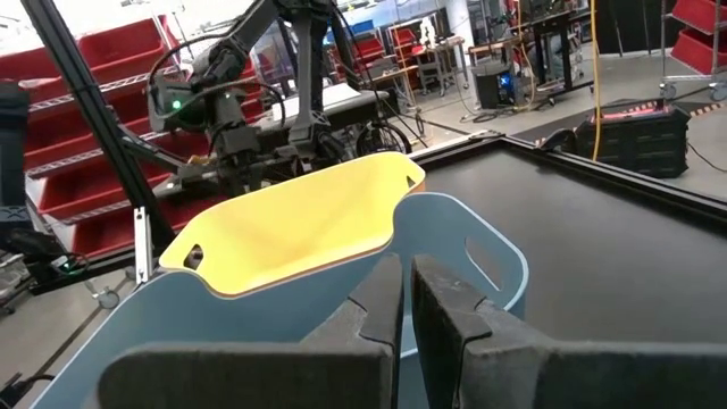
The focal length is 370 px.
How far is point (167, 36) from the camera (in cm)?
226.8
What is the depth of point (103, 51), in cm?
223.2
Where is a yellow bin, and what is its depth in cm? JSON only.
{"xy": [311, 222], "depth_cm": 54.2}
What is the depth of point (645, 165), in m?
2.196
